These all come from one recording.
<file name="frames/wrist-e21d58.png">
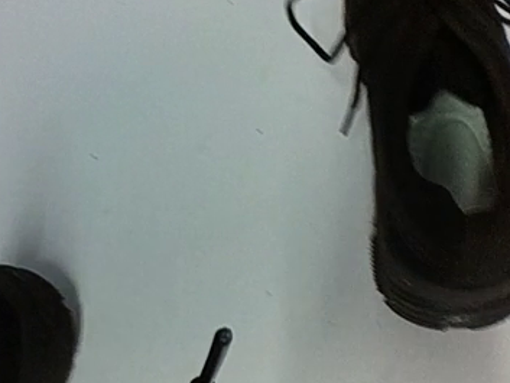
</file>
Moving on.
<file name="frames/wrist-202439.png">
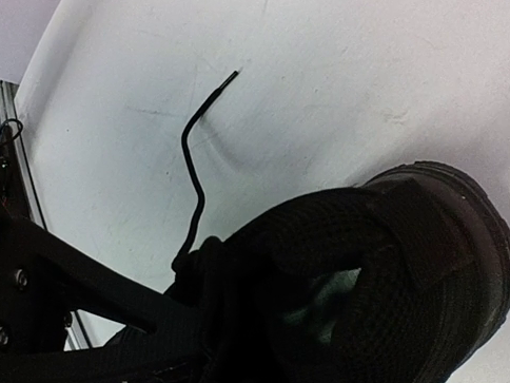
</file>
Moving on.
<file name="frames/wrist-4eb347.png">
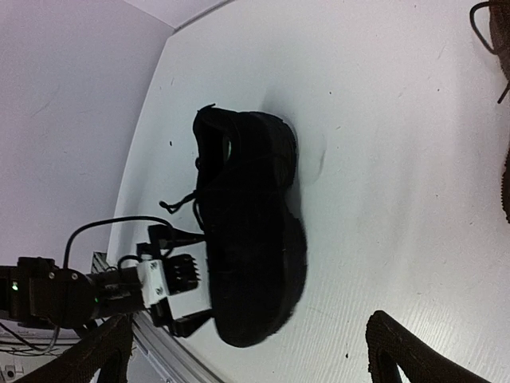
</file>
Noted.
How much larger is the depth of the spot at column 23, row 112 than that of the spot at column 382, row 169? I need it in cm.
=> Around 26.9 cm, I think.
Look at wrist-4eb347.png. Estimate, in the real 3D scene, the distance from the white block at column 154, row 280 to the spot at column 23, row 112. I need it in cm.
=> ~64.3 cm
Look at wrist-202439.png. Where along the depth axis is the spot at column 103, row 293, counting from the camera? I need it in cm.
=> I'd estimate 10.5 cm.
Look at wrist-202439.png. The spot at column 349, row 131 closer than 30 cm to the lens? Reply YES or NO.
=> YES
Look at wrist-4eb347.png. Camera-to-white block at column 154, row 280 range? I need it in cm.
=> Approximately 23.6 cm.
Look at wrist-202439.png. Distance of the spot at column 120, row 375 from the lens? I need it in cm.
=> I'd estimate 8.8 cm.
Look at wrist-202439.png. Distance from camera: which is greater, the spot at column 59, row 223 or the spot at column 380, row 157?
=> The spot at column 59, row 223 is farther.
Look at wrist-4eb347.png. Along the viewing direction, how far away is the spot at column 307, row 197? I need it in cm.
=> Depth: 31.0 cm.
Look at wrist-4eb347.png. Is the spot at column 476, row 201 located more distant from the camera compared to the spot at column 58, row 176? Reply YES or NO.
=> NO
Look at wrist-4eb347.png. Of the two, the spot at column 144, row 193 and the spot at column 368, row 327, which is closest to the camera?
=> The spot at column 368, row 327.
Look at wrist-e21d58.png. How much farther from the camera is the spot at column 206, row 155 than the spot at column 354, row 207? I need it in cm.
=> Close to 4.4 cm.
